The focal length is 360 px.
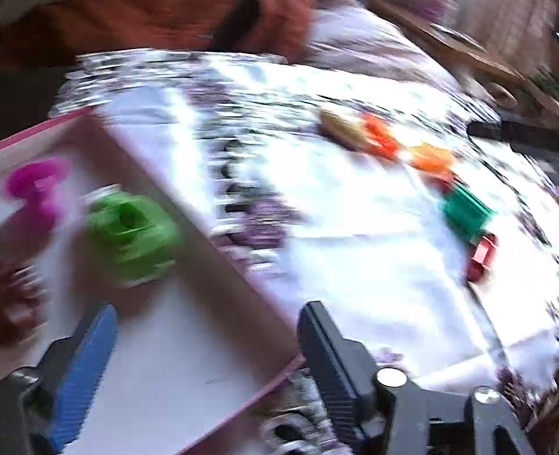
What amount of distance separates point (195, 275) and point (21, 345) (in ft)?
0.421

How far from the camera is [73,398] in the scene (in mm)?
70

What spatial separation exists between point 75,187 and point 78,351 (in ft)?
0.749

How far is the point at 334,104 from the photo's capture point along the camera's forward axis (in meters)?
0.466

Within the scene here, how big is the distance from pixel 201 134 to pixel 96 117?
111mm

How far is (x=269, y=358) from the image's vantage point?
8.30 inches

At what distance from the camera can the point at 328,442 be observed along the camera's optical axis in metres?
0.188

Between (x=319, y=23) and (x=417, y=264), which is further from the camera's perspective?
(x=319, y=23)

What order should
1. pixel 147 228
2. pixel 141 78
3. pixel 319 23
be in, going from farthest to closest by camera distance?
pixel 319 23
pixel 141 78
pixel 147 228

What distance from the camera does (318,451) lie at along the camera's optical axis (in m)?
0.184

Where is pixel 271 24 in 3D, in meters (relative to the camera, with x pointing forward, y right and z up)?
(0.652, 0.000, 0.417)

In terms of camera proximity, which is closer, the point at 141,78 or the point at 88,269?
the point at 88,269

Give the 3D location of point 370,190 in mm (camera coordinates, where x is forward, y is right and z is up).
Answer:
(358, 94, 36)

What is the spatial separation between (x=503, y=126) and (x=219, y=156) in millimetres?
256

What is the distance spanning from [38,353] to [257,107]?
0.345 metres

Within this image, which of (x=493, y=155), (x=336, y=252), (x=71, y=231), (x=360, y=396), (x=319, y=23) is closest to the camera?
(x=360, y=396)

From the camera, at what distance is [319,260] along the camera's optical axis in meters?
0.277

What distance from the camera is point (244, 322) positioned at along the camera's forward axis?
223 mm

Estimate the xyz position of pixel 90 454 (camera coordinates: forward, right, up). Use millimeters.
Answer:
(146, -96, -128)

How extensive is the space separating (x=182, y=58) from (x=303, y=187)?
277 mm

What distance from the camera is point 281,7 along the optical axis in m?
0.658

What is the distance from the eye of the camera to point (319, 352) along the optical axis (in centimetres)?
9.8

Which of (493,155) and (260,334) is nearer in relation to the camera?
(260,334)
